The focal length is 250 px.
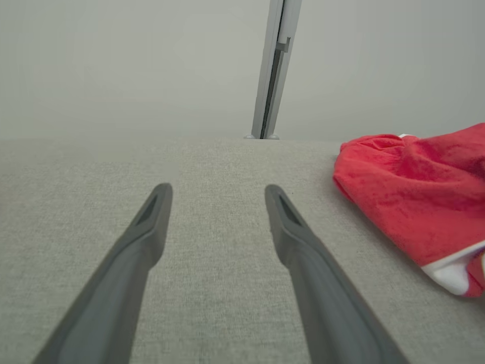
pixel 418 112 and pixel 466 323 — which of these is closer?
pixel 466 323

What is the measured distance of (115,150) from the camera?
345 millimetres

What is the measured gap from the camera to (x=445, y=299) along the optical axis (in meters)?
0.20

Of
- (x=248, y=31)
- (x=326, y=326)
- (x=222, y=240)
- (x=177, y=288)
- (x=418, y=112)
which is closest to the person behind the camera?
(x=326, y=326)

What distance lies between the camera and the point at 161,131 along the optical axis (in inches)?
26.62

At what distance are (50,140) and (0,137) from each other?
45.2 cm

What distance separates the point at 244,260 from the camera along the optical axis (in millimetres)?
203

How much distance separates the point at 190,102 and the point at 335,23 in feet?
1.33

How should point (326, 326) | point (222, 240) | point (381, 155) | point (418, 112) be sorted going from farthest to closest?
point (418, 112) → point (381, 155) → point (222, 240) → point (326, 326)

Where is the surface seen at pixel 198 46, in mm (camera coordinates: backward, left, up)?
(-572, 104, 323)

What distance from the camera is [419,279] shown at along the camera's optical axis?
8.18 inches

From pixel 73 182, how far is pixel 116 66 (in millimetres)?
423

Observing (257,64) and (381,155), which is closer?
(381,155)

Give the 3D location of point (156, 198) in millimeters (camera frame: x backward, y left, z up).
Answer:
(-90, 32, -6)

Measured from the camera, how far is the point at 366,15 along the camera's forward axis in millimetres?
596

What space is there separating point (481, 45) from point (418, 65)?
0.617 ft

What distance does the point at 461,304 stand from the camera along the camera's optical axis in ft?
0.64

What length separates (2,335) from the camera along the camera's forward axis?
14.0 centimetres

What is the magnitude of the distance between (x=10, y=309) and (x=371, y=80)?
0.83m

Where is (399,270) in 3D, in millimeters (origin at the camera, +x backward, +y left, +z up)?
(-213, -130, -74)

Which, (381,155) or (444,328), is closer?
(444,328)

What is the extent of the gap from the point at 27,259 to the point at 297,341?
210 mm

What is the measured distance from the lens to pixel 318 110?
2.373 feet
